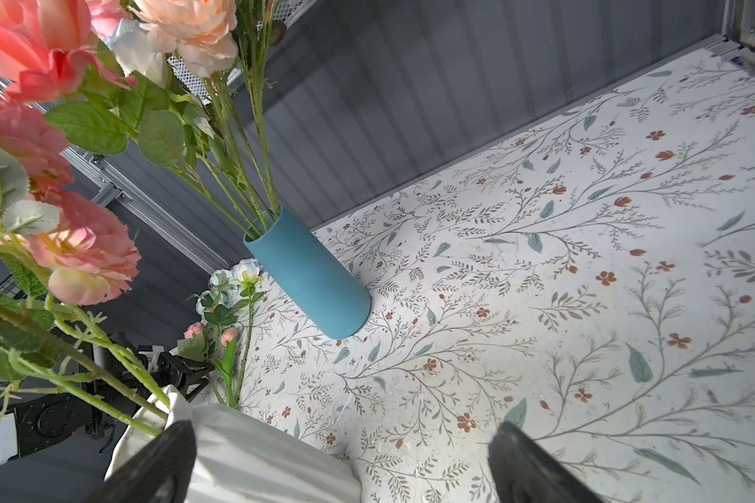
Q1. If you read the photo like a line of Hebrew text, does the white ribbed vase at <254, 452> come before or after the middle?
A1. after

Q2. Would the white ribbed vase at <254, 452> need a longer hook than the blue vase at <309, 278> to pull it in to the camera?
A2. no

